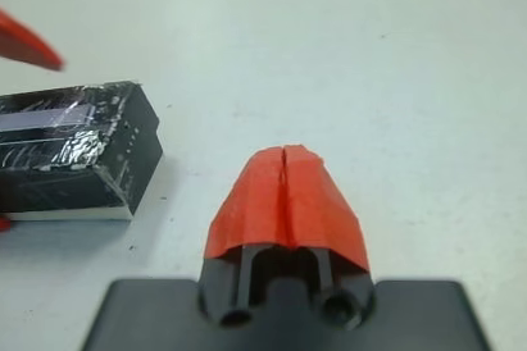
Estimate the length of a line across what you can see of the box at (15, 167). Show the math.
Real span ≈ 5.4 cm
Endpoints: (15, 94), (15, 220)
Apparent span = 220 - 94 = 126 px
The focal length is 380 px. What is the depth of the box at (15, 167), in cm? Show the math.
Depth = focal length × real span / apparent span = 380 × 5.4 / 126 = 16.3 cm
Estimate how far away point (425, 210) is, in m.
0.14
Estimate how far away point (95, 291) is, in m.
0.13
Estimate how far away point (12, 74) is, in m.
0.24
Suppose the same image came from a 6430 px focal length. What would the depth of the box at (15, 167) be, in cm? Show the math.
Depth = focal length × real span / apparent span = 6430 × 5.4 / 126 = 275.6 cm
